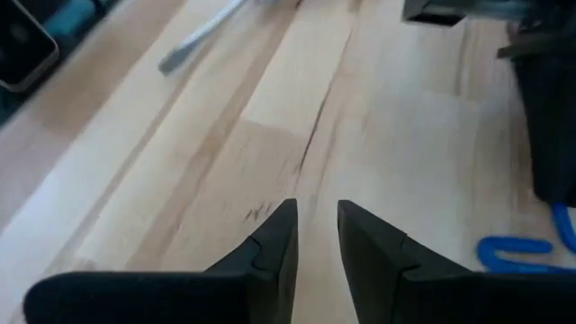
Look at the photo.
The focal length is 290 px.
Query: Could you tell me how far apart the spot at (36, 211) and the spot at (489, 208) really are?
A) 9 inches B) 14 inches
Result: A) 9 inches
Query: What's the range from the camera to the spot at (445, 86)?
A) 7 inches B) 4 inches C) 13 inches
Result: A) 7 inches
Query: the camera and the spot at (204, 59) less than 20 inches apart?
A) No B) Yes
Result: B) Yes
